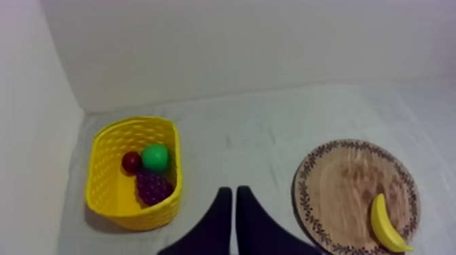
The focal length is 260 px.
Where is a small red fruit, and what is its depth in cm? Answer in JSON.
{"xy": [131, 161], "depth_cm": 55.2}
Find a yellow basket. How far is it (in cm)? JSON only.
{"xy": [130, 133], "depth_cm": 55.3}
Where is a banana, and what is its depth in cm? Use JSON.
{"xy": [387, 234], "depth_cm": 42.0}
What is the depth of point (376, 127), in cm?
64.2
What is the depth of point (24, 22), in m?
0.440
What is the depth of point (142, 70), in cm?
67.7
